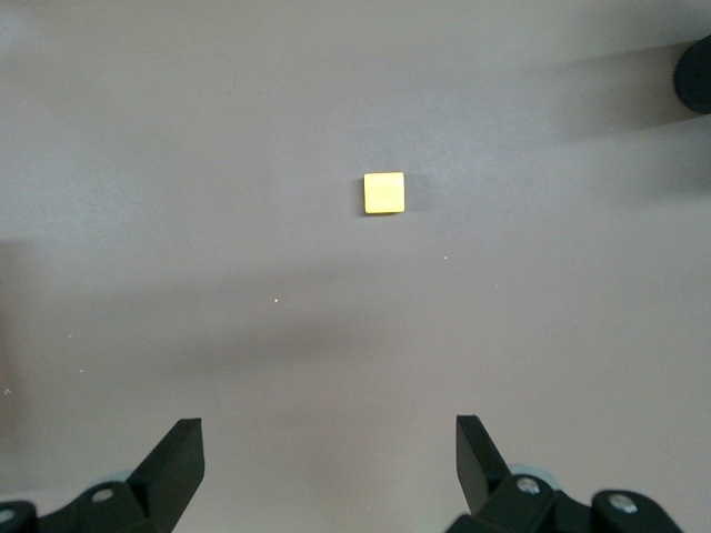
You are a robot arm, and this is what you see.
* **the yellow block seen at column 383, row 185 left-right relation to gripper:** right
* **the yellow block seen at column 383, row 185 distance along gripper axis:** 39.7 centimeters
